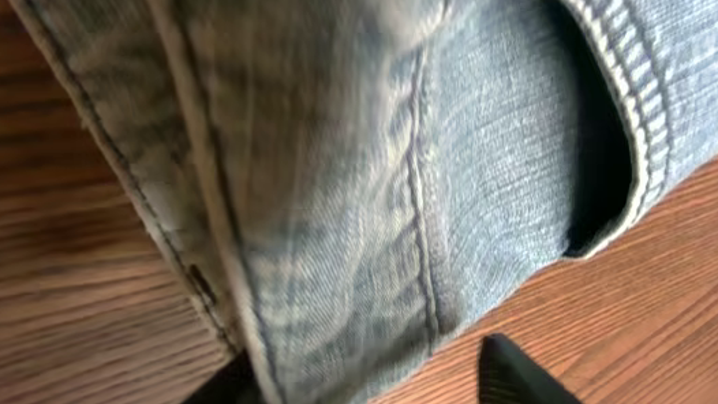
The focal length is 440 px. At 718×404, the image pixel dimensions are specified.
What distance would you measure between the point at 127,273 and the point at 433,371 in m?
0.110

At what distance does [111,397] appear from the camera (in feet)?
0.398

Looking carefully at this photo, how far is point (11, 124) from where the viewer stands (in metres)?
0.094

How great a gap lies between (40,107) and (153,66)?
0.080 feet

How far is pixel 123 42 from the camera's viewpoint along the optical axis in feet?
0.302

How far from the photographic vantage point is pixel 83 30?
9.1cm

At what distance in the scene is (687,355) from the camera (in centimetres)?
24.3

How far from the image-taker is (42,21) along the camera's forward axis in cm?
9.0

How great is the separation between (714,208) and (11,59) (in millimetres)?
271

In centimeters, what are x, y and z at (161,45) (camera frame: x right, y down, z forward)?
(-4.0, -3.2, 9.2)

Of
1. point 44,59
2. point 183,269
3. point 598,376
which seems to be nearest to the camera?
point 44,59

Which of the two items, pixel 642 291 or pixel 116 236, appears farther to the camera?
pixel 642 291

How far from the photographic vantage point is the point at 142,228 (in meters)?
0.111

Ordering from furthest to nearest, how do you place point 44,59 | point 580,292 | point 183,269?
point 580,292 > point 183,269 > point 44,59

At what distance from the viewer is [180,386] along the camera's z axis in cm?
12.8

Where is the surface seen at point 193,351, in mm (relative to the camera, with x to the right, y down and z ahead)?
(-45, 41, 126)

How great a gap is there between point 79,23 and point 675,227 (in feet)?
0.770

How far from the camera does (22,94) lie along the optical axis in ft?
0.306

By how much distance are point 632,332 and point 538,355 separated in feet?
0.208

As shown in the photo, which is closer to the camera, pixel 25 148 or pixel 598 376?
pixel 25 148

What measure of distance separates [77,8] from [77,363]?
83mm

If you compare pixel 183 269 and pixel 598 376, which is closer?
pixel 183 269

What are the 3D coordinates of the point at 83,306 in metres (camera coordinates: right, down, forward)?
(-0.066, 0.025, 0.111)
